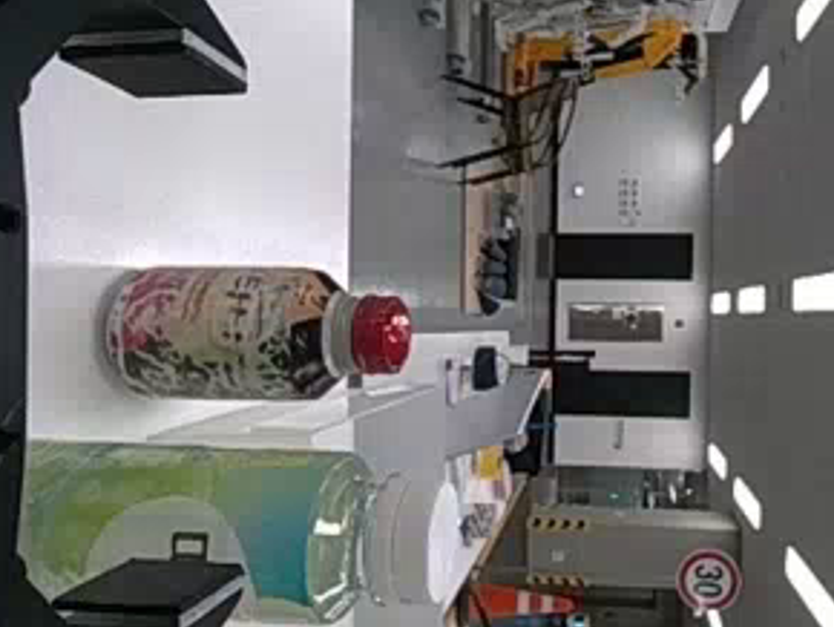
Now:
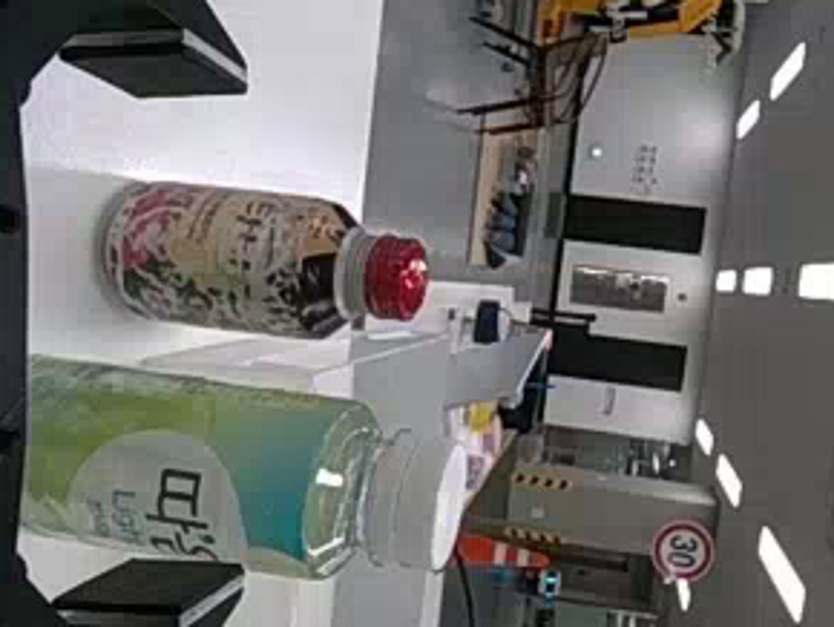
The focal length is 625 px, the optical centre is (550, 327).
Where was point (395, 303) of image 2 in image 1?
[381, 358]
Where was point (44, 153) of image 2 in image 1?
[45, 247]
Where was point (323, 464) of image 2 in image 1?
[320, 514]
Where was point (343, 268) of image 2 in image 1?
[330, 331]
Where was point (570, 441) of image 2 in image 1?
[584, 479]
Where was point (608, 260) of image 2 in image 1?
[601, 294]
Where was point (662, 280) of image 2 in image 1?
[658, 309]
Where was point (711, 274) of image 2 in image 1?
[705, 298]
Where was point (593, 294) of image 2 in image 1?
[591, 330]
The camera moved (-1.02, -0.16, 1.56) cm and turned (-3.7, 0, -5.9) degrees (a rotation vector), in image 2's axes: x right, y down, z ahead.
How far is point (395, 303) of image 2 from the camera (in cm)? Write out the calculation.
Same point in image 1: (381, 358)
Lens distortion: small
With the camera's turn undone = (381, 358) rotated by (3.7, 0, 5.9) degrees = (381, 300)
Parallax in x = 381 - 395 = -14 px
Pixels from centre = 381 - 550 = -169 px
Depth = (focal length × move right - pixels from centre × move ahead) / parallax = (625 × (-1.02) - (-169) × 1.56) / (-14) = (-637.5 - (-263.64)) / (-14) = -373.86 / (-14) = 26.7 cm
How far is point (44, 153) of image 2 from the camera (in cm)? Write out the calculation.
Same point in image 1: (45, 247)
Lens distortion: small
With the camera's turn undone = (45, 247) rotated by (3.7, 0, 5.9) degrees = (51, 153)
Parallax in x = 51 - 44 = 7 px, too small to triangulate
Estimated depth ≈ 23.6 cm
